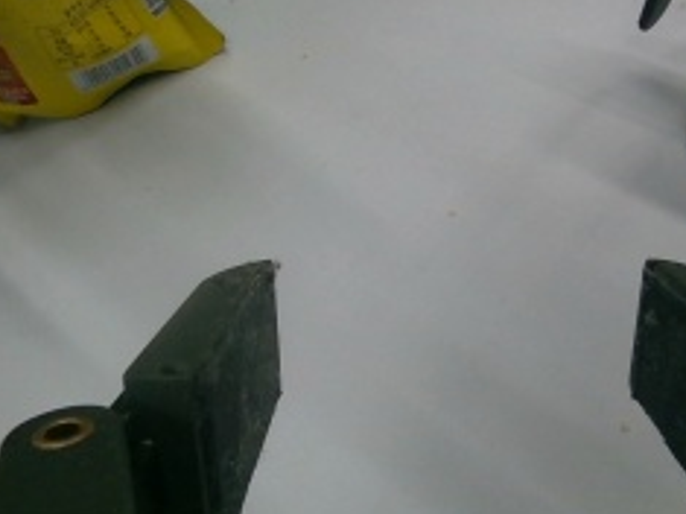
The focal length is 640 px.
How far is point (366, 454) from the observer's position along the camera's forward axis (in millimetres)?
162

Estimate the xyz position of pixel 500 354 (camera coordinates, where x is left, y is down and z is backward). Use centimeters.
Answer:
(-4.4, 2.7, -17.1)

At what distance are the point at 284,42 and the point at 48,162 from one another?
108 mm

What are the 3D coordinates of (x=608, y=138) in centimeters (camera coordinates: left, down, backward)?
(-9.1, -4.0, -20.9)

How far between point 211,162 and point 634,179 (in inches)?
5.91

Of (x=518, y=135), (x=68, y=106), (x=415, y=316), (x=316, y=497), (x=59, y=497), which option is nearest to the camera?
(x=59, y=497)

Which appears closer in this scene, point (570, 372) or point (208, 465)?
point (208, 465)

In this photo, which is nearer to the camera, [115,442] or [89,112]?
[115,442]

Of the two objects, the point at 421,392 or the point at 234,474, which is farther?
the point at 421,392

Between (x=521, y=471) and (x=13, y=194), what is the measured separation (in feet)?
0.69

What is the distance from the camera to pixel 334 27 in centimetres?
28.0

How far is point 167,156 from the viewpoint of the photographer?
0.25 meters

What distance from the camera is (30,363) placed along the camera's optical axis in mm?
204

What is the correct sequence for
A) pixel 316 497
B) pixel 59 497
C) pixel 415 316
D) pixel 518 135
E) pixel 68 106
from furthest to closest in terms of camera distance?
pixel 68 106 > pixel 518 135 > pixel 415 316 > pixel 316 497 > pixel 59 497

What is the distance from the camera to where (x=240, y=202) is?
0.23m

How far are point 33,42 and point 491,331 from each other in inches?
7.42

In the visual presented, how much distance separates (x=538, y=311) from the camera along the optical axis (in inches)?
6.94

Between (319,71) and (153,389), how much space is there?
0.21 meters

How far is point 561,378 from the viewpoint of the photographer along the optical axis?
163 mm

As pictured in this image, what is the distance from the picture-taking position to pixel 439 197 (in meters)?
0.21

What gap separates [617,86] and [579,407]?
0.13m

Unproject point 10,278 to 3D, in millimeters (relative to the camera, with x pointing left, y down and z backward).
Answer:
(113, 8, -227)

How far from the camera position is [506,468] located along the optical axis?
0.498ft
